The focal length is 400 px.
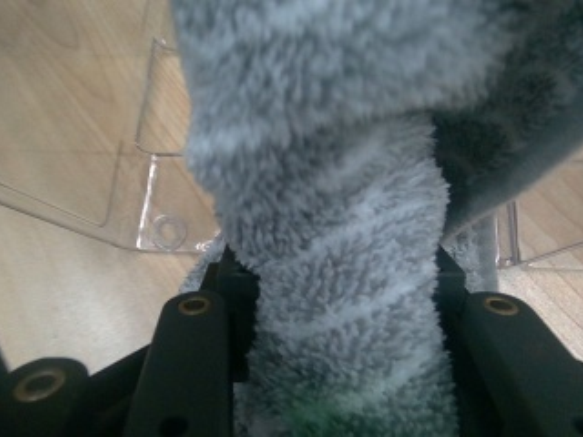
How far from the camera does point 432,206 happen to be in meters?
0.07

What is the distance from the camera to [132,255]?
0.17 metres

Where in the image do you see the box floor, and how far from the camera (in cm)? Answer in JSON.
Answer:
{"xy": [110, 192], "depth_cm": 18.0}

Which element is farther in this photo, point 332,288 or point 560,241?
point 560,241

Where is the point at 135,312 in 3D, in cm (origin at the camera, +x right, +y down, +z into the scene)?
(-6.6, 3.9, 16.5)

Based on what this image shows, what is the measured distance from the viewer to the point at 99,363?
16.1cm

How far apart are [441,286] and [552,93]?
4.1cm

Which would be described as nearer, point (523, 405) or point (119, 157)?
point (523, 405)

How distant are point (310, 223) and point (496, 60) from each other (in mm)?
45

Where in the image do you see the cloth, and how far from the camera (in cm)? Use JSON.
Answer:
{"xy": [330, 137], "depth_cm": 6.9}

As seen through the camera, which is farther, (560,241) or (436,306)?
(560,241)

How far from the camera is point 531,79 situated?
7.4 centimetres

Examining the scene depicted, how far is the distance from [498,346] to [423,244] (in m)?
0.02

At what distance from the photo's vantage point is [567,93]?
0.07 meters

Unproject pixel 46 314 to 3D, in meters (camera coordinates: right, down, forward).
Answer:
(-0.106, 0.041, 0.169)

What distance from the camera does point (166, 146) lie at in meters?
0.18

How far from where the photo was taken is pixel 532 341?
63mm

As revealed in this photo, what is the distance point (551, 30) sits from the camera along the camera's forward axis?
2.69 inches

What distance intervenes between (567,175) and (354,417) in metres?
0.15
